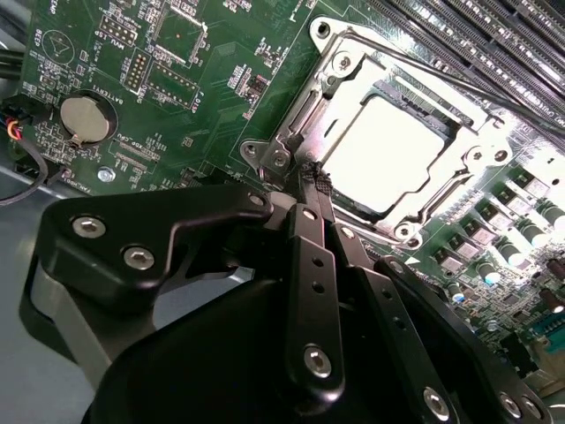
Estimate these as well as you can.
In this photo, of point x=377, y=77 and point x=479, y=359, the one closer to the camera is point x=479, y=359.
The z-distance from the camera to point x=25, y=114 is 5.4 inches.
The distance from the camera to point x=529, y=43 is 5.0 inches.
For point x=384, y=63 versus point x=254, y=140, closer to the camera is point x=384, y=63.
The distance from the camera to point x=491, y=140 is 5.7 inches.
